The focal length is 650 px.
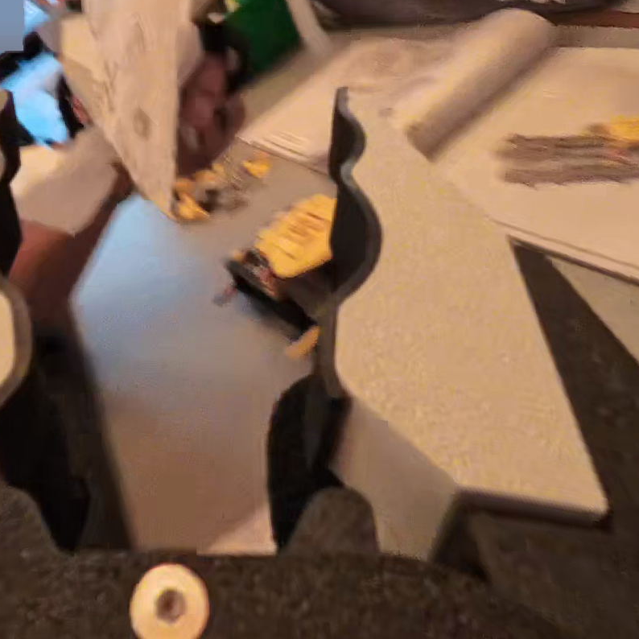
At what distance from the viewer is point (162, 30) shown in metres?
0.155

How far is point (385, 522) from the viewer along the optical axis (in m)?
0.079

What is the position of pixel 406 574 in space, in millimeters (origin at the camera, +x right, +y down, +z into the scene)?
(6, 19, 60)

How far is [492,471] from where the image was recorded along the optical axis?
73mm

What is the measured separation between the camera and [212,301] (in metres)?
0.514

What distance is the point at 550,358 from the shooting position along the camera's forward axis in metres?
0.084

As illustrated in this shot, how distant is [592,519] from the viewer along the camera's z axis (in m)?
0.072

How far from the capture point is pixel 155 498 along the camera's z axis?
1.322 feet

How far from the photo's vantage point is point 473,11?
24.99 inches

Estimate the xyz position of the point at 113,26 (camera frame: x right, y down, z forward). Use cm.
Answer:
(-6.3, -9.0, 17.7)

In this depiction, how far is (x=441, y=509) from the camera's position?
2.83 inches
